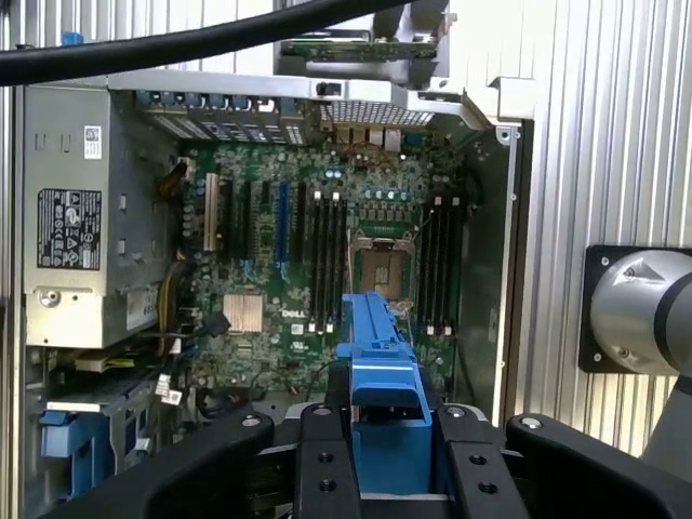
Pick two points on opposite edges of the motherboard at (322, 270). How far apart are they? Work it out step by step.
True size ≈ 25.5 cm
Opposite edges: (320, 145), (324, 365)
Apparent size = √((324 - 320)² + (365 - 145)²) = 220 px
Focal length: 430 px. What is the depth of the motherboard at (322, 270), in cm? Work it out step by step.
Distance = focal length · true size / apparent size = 430 · 25.5 / 220 = 49.8 cm
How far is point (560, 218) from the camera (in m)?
0.52
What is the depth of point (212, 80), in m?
0.33
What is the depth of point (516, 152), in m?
0.34
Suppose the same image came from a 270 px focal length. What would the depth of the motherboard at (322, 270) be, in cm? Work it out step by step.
Distance = focal length · true size / apparent size = 270 · 25.5 / 220 = 31.3 cm
